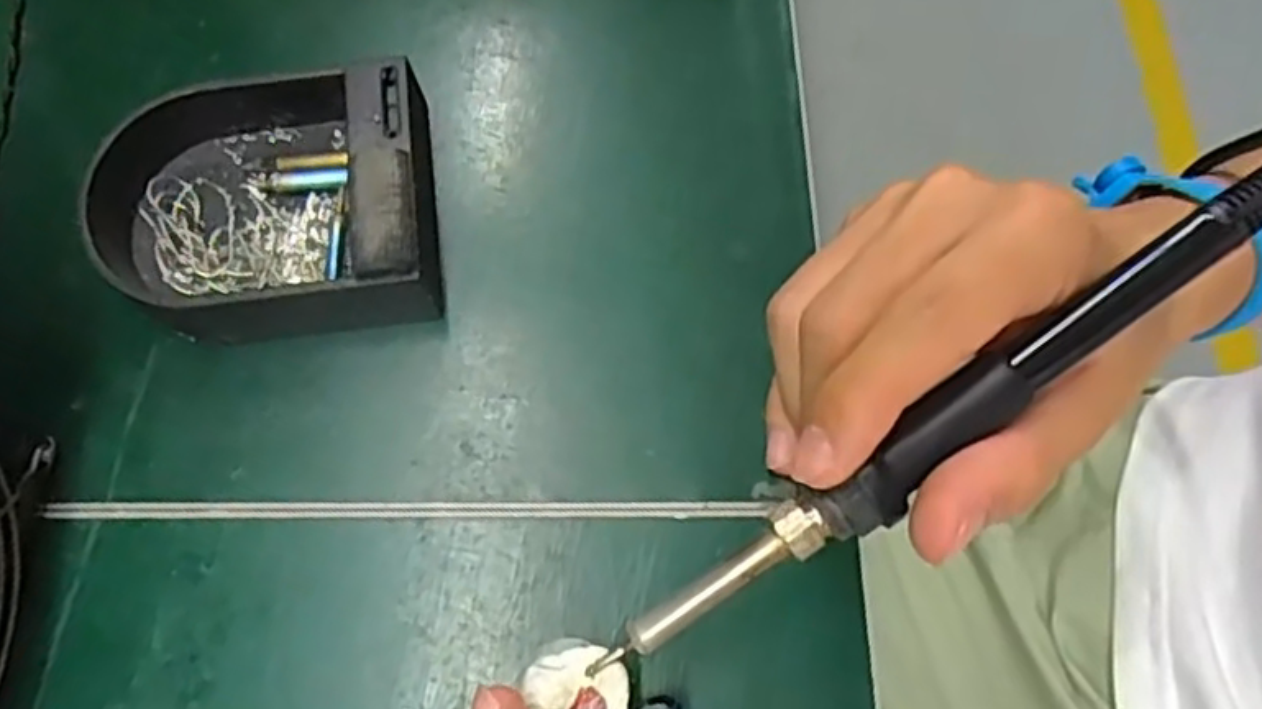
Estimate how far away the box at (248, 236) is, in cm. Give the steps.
Edges: (82, 206), (437, 206)
Real size ≈ 10.9 cm
Size in the image = 437 - 82 = 355 px
Focal length ≈ 980 px
Depth = focal length × real size / size in the image = 980 × 10.9 / 355 = 30.1 cm
